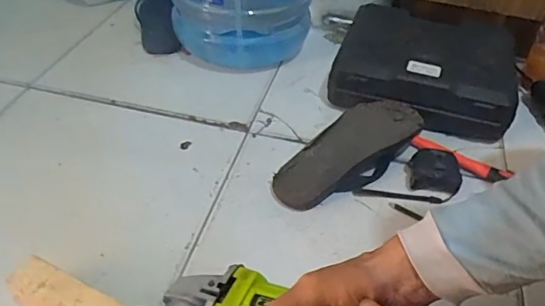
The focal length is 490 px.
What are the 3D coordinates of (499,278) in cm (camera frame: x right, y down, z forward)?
(17.2, 9.5, 36.8)

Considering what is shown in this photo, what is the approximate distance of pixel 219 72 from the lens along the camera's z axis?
2.868 ft

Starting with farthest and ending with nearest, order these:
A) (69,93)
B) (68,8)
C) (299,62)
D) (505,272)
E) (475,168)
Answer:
(68,8) → (299,62) → (69,93) → (475,168) → (505,272)

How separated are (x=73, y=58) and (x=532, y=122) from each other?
81.1 cm

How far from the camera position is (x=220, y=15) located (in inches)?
31.33

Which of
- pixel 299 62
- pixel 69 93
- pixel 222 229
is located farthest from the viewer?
pixel 299 62

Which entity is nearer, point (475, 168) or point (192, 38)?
point (475, 168)

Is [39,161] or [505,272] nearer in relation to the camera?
[505,272]

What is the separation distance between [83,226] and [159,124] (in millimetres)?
208

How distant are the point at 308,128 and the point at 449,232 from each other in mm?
419

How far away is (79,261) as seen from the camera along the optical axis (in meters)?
0.58

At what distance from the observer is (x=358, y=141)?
0.68 metres

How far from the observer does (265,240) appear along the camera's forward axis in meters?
0.62

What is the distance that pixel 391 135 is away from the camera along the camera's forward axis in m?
0.68

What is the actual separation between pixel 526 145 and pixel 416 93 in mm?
227

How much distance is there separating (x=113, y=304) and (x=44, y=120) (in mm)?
388

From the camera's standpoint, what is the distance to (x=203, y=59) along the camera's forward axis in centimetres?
87.4

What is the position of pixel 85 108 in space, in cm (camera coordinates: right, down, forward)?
(-30.2, -7.2, 78.3)

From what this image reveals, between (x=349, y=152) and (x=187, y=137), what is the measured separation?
249 mm

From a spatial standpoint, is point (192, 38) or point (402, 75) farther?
point (192, 38)

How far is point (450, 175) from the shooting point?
67.3cm

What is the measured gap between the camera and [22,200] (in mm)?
644

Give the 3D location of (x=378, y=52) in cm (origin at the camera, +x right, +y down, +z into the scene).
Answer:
(17.4, -16.5, 79.7)
